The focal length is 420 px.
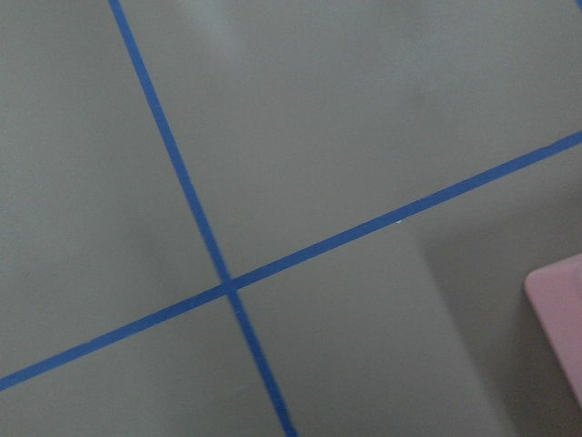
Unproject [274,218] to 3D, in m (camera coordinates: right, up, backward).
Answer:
(-0.015, 0.002, -0.374)

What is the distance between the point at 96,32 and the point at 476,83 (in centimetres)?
36.1

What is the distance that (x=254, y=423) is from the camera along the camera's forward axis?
35.2 cm

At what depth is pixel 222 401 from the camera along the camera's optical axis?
1.166ft

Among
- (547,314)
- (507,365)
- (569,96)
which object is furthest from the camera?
(569,96)

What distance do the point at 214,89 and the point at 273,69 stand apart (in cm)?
5.8

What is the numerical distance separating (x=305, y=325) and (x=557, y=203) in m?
0.239

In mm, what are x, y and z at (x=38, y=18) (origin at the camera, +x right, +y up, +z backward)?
(-250, 199, -415)

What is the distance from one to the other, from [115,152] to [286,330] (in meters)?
0.225

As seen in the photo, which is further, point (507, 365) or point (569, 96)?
point (569, 96)

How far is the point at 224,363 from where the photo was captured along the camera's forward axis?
36.0 centimetres

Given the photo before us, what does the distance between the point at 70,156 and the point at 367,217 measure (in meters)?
0.280

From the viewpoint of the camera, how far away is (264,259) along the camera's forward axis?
1.211 feet

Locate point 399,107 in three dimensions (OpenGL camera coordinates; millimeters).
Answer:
(98, 101, -379)

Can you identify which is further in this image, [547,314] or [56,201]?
[56,201]

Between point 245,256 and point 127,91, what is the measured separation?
0.193 m

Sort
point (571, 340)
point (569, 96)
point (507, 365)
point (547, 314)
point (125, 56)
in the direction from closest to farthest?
point (571, 340), point (547, 314), point (507, 365), point (569, 96), point (125, 56)

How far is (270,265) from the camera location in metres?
0.368

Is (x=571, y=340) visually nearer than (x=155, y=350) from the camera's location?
Yes

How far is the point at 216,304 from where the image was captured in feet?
1.203

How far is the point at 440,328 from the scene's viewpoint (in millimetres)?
352

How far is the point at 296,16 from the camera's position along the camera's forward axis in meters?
0.398

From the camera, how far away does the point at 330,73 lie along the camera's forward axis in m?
0.388
